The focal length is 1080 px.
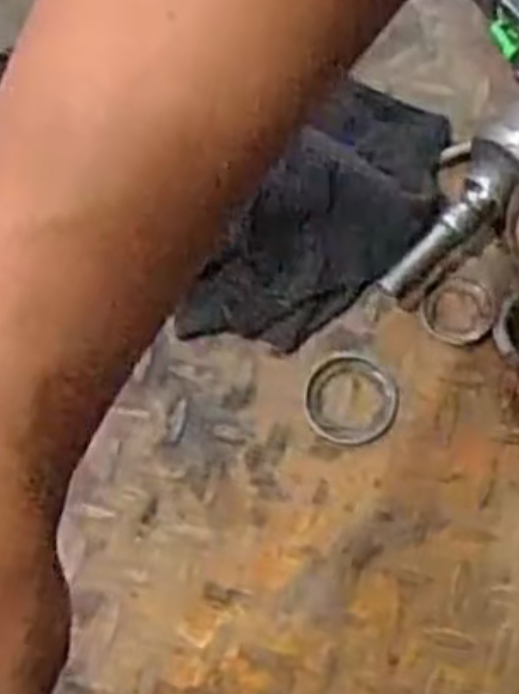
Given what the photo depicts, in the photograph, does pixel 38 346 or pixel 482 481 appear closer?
pixel 38 346

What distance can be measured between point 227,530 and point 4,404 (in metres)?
0.410

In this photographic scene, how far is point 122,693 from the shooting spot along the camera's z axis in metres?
0.584

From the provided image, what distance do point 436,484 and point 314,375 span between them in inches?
3.75

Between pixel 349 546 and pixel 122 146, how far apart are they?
0.424 meters

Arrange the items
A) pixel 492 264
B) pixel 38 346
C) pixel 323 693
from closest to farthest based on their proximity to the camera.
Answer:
pixel 38 346, pixel 323 693, pixel 492 264

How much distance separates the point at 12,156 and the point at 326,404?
425 mm

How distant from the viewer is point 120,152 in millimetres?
214

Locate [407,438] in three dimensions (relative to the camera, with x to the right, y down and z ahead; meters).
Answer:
(0.086, 0.053, 0.619)

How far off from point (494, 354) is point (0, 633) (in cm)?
47.0

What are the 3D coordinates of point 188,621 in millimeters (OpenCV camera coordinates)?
(-39, 152, 597)

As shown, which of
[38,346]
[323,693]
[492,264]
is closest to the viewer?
[38,346]

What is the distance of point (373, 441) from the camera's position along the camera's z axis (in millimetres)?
619

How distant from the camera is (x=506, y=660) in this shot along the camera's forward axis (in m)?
0.580

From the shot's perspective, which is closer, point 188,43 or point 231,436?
point 188,43

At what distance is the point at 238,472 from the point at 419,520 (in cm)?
10.7

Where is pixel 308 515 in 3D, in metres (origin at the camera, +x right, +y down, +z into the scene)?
(0.028, 0.096, 0.608)

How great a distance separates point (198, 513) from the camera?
24.08 inches

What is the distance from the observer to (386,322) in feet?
2.099

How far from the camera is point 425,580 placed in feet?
1.954

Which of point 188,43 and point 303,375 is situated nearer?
point 188,43

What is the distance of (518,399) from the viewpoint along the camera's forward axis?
0.624m

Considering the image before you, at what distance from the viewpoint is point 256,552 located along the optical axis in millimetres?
606
